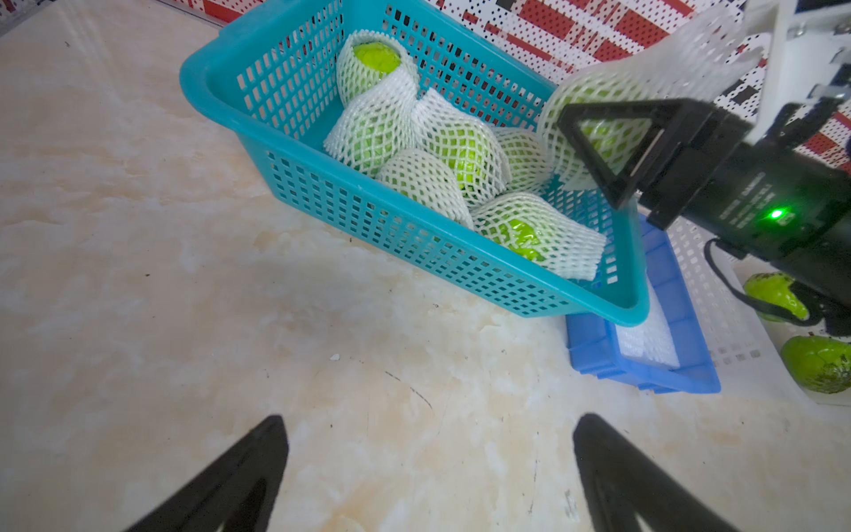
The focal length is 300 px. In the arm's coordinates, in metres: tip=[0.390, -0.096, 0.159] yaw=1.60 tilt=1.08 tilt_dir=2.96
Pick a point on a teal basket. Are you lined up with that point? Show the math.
Teal basket: pixel (203, 79)
Spot straight below the gripper: (356, 452)
Gap right in the image ≈ -0.128 m
Gap up in the image ≈ 0.168 m
Image right, in the arm's axes = (cos(yaw), sin(yaw)) = (cos(1.60), sin(1.60)) = (-0.029, 1.000)
Image up, in the arm's axes = (-sin(yaw), cos(yaw)) = (-1.000, -0.029)
Move = gap right × image right + gap up × image up = -0.128 × (-0.029, 1.000) + 0.168 × (-1.000, -0.029) = (-0.164, -0.133) m
New position = tip + move = (0.390, -0.096) + (-0.164, -0.133) = (0.226, -0.229) m
Distance to move = √((-0.164)² + (-0.133)²) = 0.211 m
Lined up (within 0.02 m)? 0.211 ≥ 0.02, so no
